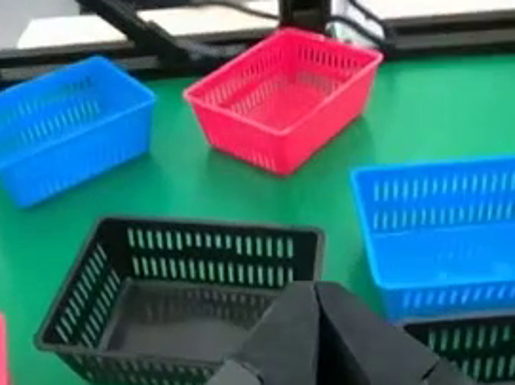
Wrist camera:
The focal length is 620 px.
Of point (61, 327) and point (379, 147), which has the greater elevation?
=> point (61, 327)
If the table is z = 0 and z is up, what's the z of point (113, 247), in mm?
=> 33 millimeters
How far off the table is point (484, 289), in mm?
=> 51 millimeters
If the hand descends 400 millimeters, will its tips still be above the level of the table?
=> no
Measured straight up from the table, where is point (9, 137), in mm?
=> 17 millimeters
